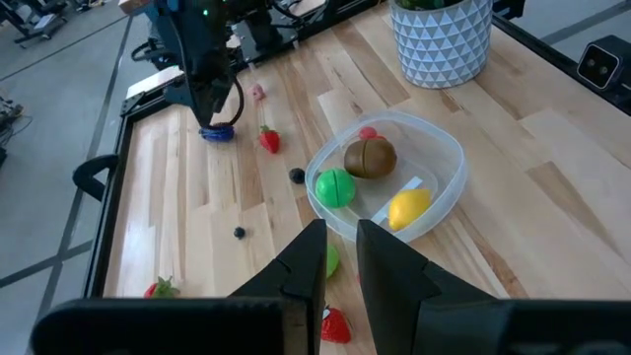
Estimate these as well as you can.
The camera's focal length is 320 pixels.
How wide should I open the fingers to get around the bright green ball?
That'd be about 4.9 cm.
